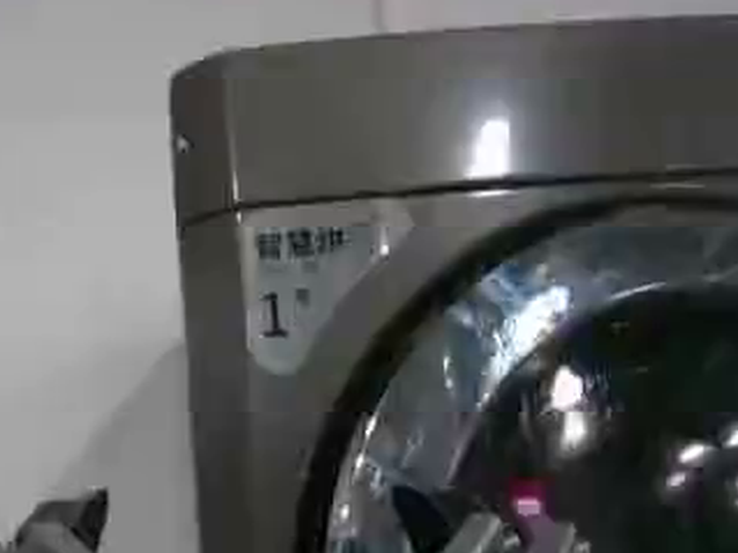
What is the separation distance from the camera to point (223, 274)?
1.809 feet

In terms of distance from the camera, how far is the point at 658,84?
26.56 inches

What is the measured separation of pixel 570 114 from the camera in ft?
2.12

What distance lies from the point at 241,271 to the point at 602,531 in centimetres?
36.3

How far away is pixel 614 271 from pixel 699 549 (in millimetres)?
246

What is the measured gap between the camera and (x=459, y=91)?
0.63 metres

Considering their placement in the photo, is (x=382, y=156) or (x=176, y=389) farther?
(x=176, y=389)

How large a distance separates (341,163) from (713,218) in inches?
11.23

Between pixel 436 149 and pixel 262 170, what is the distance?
0.440ft

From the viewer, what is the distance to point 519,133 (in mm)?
629

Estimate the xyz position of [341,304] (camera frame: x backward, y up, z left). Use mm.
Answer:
(-554, -20, 22)

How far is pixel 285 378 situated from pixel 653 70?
0.39 meters

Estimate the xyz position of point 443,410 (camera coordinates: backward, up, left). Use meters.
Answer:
(-0.554, -0.095, -0.050)

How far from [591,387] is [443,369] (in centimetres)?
14.6

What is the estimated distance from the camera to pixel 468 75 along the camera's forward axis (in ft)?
2.08

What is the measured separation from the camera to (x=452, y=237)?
58.8 cm

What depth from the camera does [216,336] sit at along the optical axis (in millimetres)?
544

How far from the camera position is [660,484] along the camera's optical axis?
66.4 centimetres

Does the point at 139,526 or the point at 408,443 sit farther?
the point at 139,526

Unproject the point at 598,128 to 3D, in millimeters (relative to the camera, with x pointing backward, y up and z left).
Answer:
(-649, 114, -173)
